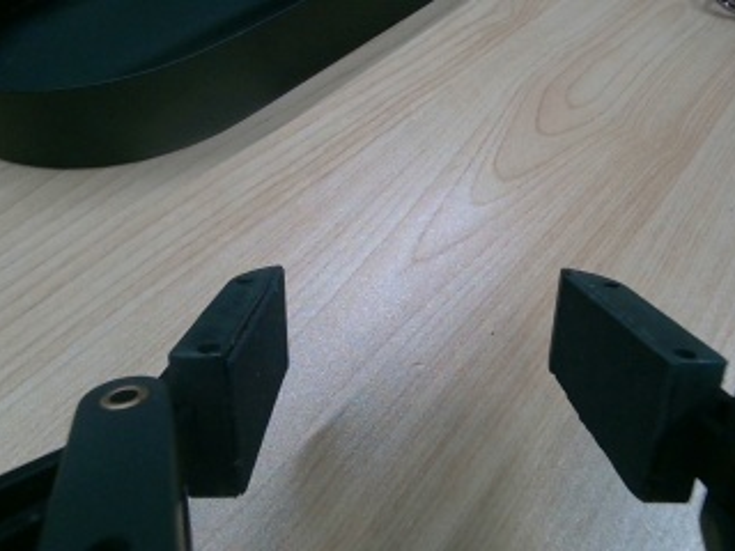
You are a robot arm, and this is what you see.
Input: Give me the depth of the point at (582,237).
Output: 5.9 inches
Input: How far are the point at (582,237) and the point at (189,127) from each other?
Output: 5.4 inches
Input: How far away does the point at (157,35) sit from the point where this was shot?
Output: 8.8 inches
